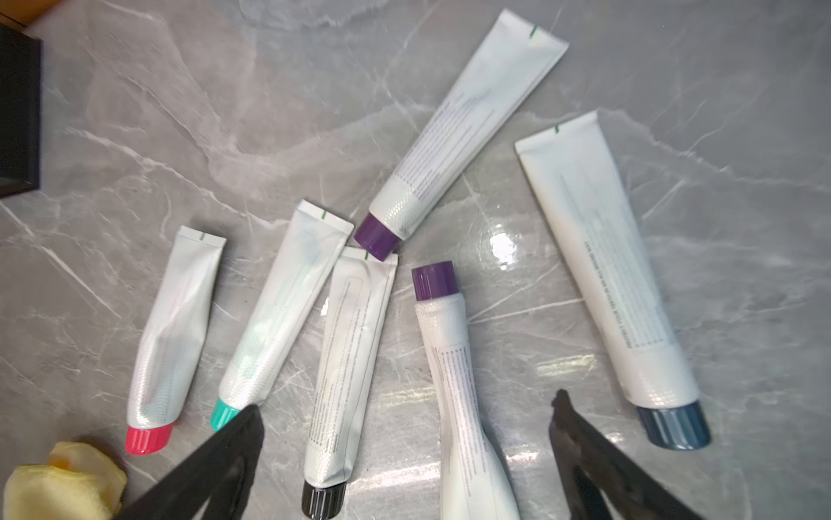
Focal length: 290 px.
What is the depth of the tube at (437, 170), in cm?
17.9
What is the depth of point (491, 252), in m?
0.191
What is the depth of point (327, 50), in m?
0.230
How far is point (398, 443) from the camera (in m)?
0.199
